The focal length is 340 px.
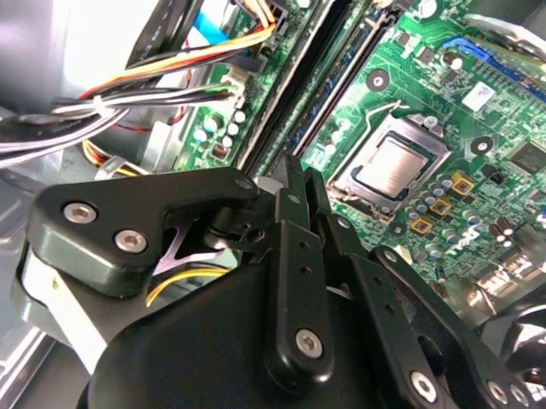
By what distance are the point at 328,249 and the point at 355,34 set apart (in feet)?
0.366

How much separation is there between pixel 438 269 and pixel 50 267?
253 millimetres

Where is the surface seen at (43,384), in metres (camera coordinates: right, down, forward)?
(-0.136, 0.109, 0.198)

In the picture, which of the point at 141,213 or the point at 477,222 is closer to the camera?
the point at 141,213

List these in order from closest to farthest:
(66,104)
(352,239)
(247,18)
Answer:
1. (352,239)
2. (66,104)
3. (247,18)

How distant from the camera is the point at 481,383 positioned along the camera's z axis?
0.264 ft

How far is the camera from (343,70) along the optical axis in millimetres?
176

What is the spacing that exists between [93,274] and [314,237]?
0.060 meters

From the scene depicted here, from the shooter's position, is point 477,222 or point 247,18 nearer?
point 247,18

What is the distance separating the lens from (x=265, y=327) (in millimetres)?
71

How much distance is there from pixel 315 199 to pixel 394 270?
1.71 inches

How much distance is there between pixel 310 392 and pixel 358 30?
6.26 inches

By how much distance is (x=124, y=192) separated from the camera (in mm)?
85

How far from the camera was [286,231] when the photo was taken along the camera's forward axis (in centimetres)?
9.7

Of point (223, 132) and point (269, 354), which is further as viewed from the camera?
point (223, 132)

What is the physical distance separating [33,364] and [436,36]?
0.913 ft

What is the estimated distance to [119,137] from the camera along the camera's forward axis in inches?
9.01

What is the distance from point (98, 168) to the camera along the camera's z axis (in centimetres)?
19.8

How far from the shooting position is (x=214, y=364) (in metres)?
0.060

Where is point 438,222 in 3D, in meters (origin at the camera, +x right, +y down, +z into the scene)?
(0.115, 0.014, 0.231)

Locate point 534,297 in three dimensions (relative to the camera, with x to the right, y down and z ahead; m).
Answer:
(0.151, 0.055, 0.192)

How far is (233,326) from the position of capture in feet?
0.227

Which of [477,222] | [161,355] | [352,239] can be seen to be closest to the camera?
[161,355]
